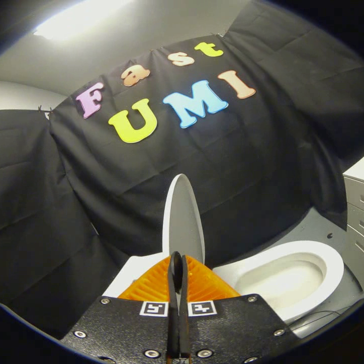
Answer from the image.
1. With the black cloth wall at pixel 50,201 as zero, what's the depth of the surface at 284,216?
About 242mm further away.
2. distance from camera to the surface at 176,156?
The camera is 1014mm from the surface at 176,156.
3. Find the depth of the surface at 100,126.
It's 1015mm away.
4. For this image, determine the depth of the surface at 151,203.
It's roughly 1045mm from the lens.
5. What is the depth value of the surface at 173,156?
Looks like 1015mm.
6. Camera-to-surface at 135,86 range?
976mm or so.
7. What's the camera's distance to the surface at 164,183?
Roughly 1032mm.
